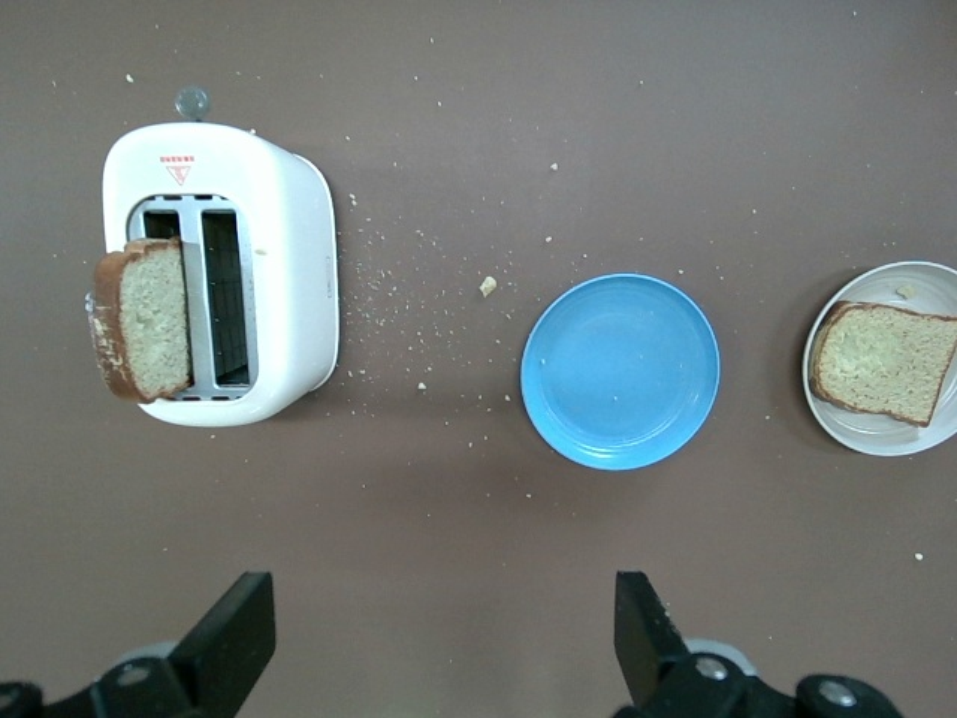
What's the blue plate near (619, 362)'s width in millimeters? Somewhere near 198 millimetres.
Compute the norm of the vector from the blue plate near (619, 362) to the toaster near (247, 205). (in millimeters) Close to 372 millimetres.
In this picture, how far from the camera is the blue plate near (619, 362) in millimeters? Somewhere near 589 millimetres.
